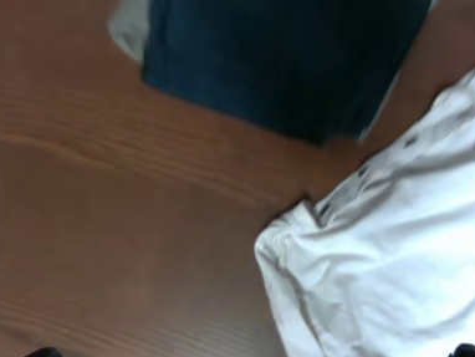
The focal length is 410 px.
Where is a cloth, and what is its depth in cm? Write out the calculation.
Position in the image: (282, 62)
Endpoints: (143, 72), (396, 72)
Apparent size = 396 − 143 = 253 px
True size ≈ 23.4 cm
Depth = focal length × true size / apparent size = 410 × 23.4 / 253 = 37.9 cm
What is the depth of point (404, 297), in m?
0.392
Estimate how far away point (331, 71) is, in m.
0.354
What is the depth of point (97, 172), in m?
0.426
